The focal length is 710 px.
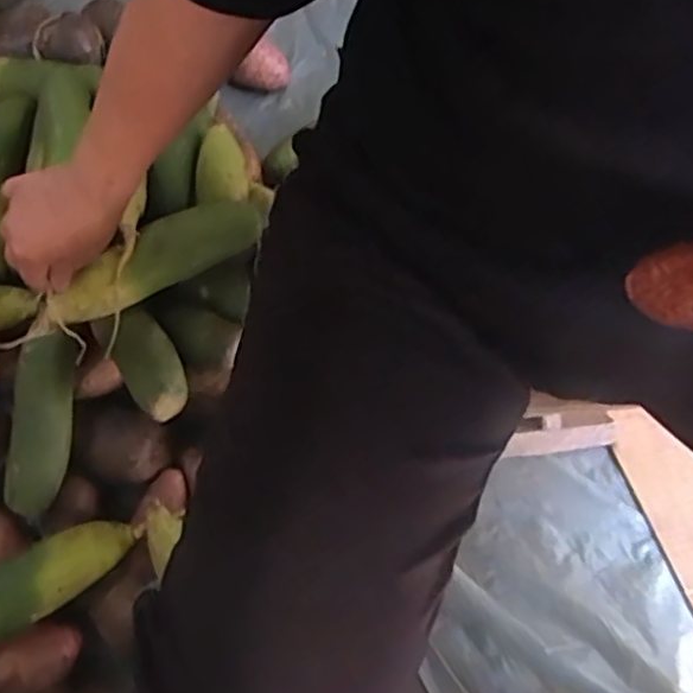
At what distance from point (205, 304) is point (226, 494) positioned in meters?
0.340

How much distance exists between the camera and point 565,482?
751mm

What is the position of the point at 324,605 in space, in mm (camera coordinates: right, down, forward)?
(-13, 119, 333)

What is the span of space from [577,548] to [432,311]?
1.383 ft

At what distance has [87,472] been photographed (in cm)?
64.3

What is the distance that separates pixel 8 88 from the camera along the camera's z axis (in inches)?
28.38

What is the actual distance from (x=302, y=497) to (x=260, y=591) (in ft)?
0.166

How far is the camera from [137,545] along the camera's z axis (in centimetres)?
59.7

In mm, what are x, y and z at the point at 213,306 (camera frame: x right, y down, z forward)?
(-133, -39, 670)

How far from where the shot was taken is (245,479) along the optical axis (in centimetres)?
36.5

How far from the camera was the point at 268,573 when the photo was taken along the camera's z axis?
13.35 inches

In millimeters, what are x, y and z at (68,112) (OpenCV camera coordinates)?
(-251, -210, 596)

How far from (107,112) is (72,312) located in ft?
0.705

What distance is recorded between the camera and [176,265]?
643 millimetres

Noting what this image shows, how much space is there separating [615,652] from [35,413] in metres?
0.557

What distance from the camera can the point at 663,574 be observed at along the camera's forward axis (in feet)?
2.339

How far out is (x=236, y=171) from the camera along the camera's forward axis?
683mm

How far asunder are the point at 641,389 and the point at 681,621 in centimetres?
34.0
